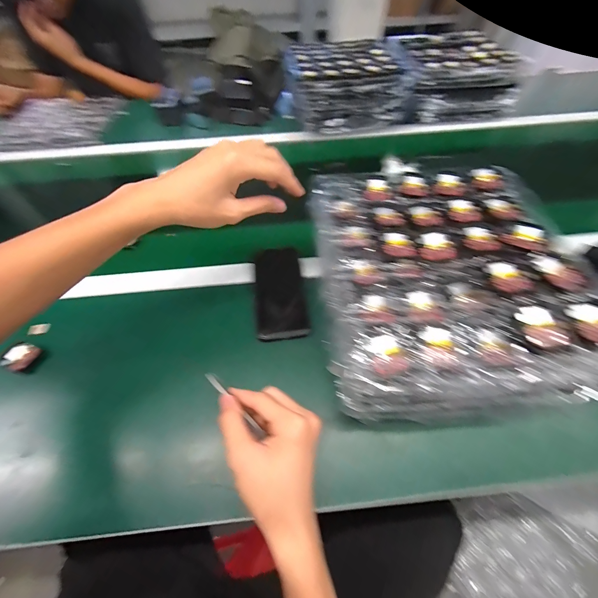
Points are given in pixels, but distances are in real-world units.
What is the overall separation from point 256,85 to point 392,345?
0.874 metres

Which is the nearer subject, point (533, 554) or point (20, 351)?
point (20, 351)

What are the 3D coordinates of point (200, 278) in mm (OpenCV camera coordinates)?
(-159, -33, 448)

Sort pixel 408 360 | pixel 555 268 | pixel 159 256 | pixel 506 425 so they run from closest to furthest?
pixel 408 360
pixel 555 268
pixel 506 425
pixel 159 256

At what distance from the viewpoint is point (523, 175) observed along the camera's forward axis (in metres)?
1.229

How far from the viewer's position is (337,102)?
2.161 ft

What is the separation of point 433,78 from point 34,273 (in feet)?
2.851

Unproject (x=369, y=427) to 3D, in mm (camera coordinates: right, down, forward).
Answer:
(81, 148, 320)

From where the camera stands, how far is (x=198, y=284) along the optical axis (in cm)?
44.3

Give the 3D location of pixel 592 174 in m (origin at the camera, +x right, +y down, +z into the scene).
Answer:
(1.105, -0.470, 1.048)

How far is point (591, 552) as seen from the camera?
752mm

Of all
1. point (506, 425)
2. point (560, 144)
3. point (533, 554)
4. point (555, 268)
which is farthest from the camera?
point (560, 144)

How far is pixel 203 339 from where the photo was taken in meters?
0.462

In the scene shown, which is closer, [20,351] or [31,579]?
[20,351]

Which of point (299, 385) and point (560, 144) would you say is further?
point (560, 144)

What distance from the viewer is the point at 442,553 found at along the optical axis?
447 mm

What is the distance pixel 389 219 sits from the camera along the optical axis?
0.336 metres

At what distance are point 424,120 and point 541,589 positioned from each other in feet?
4.026

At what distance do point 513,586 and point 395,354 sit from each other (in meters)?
0.927

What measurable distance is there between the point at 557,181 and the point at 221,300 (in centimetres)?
145.9

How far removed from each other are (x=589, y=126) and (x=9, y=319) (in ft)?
5.457

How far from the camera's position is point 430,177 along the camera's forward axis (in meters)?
0.382

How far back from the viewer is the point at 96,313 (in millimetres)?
429
